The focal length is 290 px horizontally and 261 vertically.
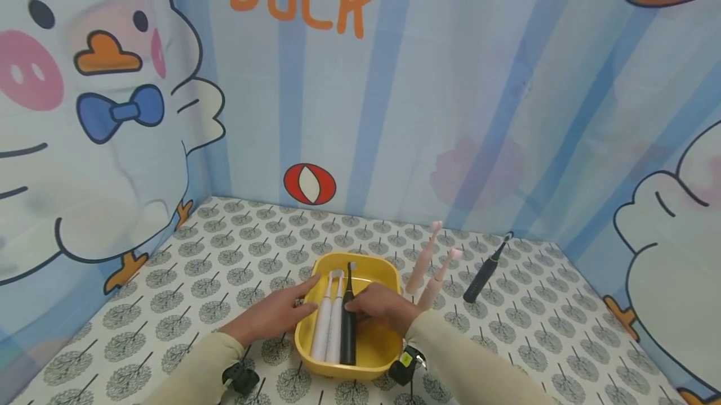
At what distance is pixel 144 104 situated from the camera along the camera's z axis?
0.473 meters

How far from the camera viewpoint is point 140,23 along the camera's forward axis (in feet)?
1.395

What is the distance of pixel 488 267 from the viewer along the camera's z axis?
0.568 meters

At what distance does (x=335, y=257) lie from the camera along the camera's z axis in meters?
0.589

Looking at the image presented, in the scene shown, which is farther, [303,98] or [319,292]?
[303,98]

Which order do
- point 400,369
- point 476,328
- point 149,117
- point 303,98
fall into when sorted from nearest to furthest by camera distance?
1. point 400,369
2. point 149,117
3. point 476,328
4. point 303,98

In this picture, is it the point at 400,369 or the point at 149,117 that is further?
the point at 149,117

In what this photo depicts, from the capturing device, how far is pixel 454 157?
70.4 centimetres

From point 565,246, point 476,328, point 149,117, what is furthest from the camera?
point 565,246

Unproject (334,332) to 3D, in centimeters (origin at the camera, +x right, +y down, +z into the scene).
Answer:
(-4.5, 24.2, 49.1)

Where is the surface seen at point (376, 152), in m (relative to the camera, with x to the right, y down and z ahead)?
(0.035, -0.135, 0.701)

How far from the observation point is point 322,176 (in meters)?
0.758

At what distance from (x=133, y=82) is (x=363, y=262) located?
51.0cm

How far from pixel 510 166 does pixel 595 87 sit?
9.27 inches

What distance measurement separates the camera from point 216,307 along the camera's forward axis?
0.515 meters

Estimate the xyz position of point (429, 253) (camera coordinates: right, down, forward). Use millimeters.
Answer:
(126, 104, 542)

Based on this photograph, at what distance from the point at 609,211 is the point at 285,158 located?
802 millimetres

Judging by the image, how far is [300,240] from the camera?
2.281 feet

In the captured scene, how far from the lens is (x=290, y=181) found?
0.774 m

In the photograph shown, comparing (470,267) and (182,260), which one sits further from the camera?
(470,267)

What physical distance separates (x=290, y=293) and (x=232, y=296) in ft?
0.517

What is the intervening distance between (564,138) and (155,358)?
0.909 m

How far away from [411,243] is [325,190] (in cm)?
27.3
